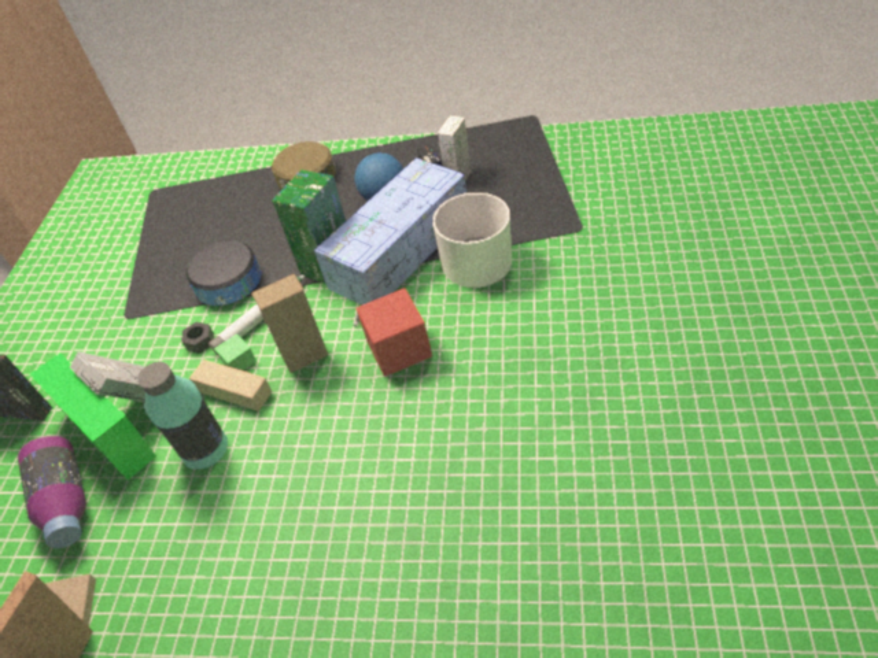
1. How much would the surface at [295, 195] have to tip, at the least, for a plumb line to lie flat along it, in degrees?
90 deg
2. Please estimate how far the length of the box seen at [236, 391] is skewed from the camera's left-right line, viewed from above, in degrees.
24 deg
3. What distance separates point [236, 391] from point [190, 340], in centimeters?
11cm
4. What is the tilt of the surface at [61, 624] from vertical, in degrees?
11 deg
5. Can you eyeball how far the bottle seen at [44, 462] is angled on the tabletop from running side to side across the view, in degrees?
61 deg
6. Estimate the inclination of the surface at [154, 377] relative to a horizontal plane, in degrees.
1 deg
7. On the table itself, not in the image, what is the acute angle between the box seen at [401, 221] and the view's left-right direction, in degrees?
53 deg
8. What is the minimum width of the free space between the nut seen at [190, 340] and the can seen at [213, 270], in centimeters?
4cm
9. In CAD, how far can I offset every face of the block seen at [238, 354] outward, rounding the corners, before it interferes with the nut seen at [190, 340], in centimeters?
3cm
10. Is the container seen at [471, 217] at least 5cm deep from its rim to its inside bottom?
Yes
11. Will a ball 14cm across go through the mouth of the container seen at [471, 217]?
No
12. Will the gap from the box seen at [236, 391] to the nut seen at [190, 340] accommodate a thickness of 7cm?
No
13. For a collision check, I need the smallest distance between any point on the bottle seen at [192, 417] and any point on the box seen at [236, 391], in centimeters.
3cm
